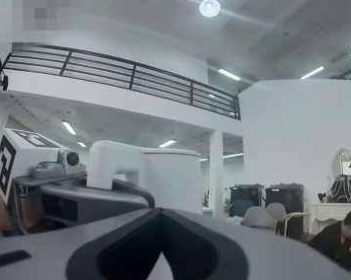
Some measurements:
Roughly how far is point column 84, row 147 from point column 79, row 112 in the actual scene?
2.7 m.
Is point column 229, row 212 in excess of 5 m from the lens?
Nope.
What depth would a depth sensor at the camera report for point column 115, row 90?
2.7 m.
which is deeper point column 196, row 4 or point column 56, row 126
Point column 56, row 126.
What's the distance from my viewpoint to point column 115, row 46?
3.1 m.
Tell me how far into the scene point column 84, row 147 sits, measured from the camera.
5.4 m.
